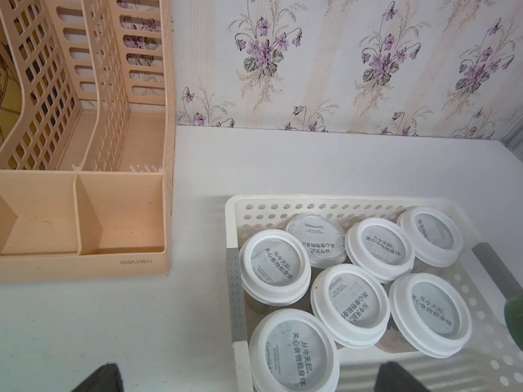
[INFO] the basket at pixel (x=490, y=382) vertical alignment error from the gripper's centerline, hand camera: down 18.3 cm
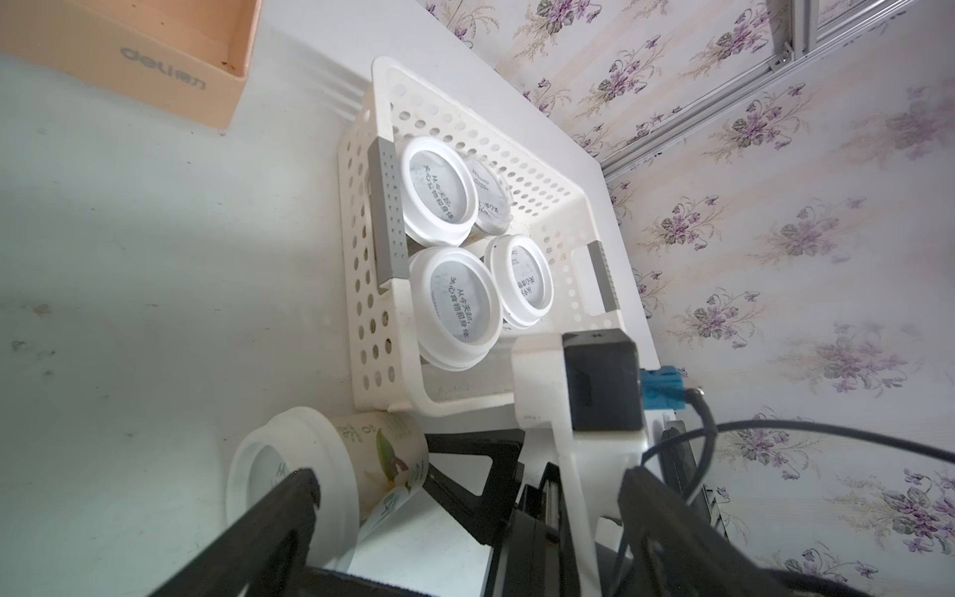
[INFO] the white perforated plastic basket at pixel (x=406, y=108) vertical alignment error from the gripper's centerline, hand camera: up 9.1 cm
